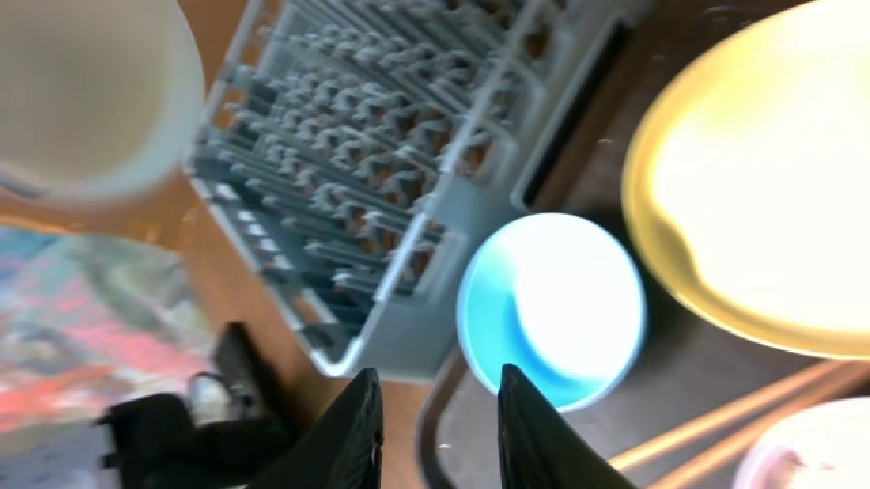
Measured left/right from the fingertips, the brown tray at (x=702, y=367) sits 6.0 inches right.
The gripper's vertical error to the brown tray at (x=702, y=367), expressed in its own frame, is 3.7 inches down.
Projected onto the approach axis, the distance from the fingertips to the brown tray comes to 4.9 inches.
